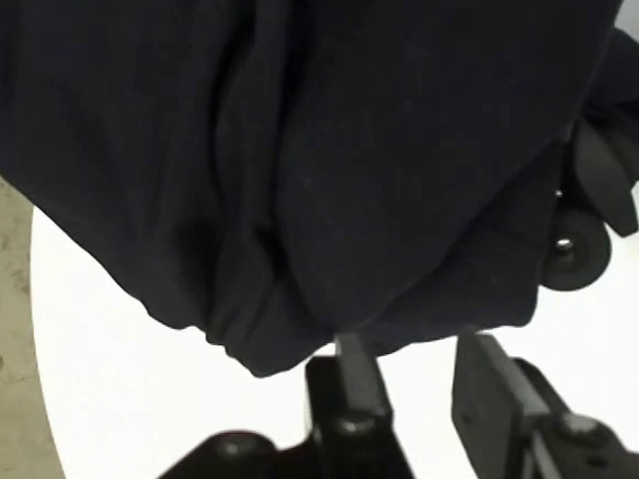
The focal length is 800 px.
point (x=2, y=476) depth value	60.2 inches.
point (x=4, y=278) vs point (x=65, y=133) nearer	Point (x=65, y=133).
lens-to-point (x=575, y=95) distance	8.5 inches.
point (x=395, y=84) depth from viewpoint	8.5 inches.
depth at point (x=257, y=58)	8.5 inches.
point (x=126, y=389) depth value	23.2 inches.
point (x=257, y=58) to point (x=575, y=95) straight line	3.3 inches.
